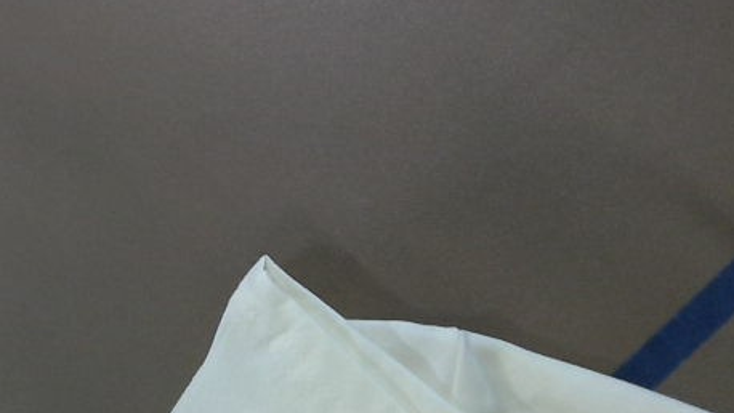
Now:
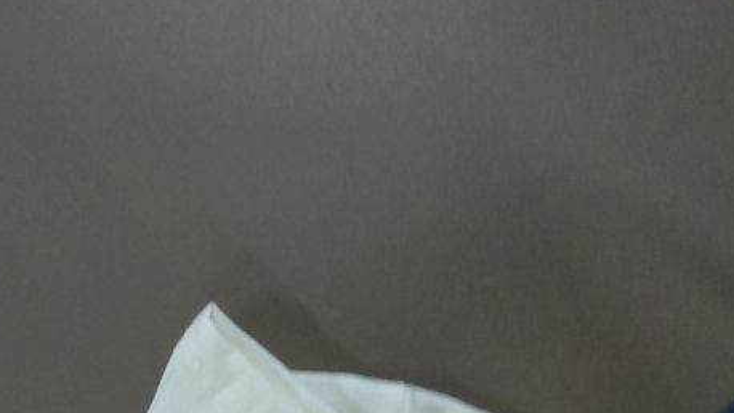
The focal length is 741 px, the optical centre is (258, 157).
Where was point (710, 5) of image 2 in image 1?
out of view
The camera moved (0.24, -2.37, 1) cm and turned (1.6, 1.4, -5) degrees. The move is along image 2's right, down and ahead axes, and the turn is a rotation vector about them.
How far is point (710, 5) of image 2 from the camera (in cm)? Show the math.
Same point in image 1: out of view, so can't triangulate
Depth by eye ≈ 21.0 cm
